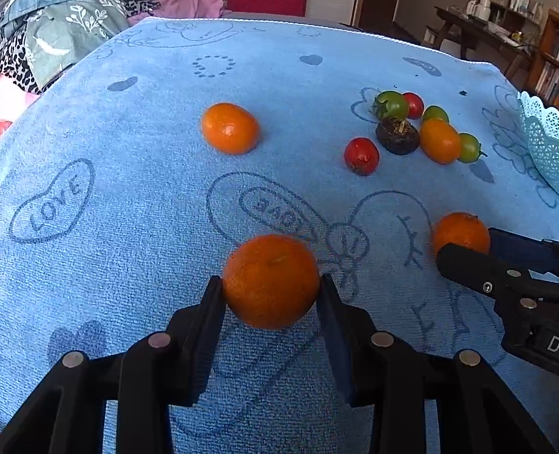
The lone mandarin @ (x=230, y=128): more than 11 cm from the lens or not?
yes

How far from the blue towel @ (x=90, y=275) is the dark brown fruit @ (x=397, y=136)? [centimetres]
24 cm

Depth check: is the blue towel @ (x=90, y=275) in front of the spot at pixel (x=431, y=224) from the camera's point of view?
yes

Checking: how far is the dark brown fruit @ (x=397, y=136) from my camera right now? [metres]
0.22 m

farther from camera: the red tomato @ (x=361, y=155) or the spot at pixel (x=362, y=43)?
the spot at pixel (x=362, y=43)

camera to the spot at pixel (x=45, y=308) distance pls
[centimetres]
12 cm

